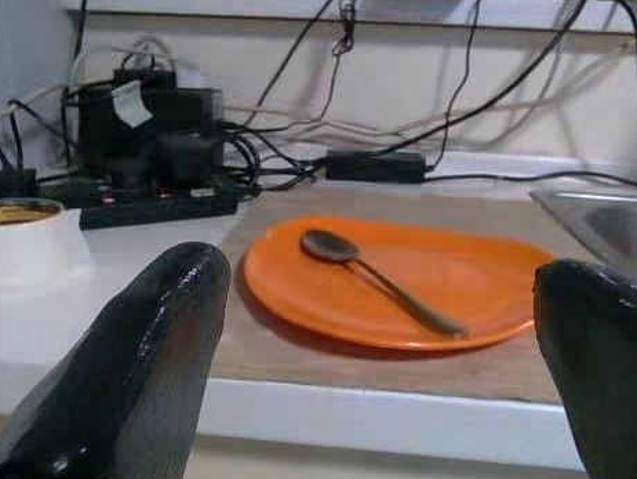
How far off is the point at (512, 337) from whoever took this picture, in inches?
13.0 inches
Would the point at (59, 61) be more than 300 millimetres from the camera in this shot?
yes
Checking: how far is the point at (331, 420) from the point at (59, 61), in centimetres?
68.6 centimetres
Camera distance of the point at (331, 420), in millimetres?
280 millimetres
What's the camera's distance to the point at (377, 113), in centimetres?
78.2 centimetres
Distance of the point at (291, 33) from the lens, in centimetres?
76.3 centimetres
